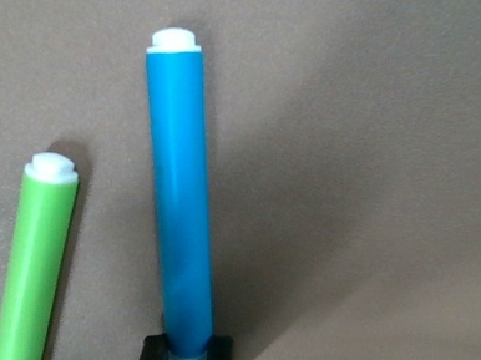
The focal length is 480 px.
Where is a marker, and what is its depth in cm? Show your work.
Pixel: (49, 188)
Edges: (5, 285), (53, 293)
Size in the image = √((53 − 5)² + (293 − 285)²) = 49 px
Real size ≈ 1.4 cm
Distance from the camera = focal length × real size / size in the image = 480 × 1.4 / 49 = 13.7 cm
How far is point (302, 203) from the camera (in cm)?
14.9
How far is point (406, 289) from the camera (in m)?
0.16
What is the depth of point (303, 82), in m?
0.14
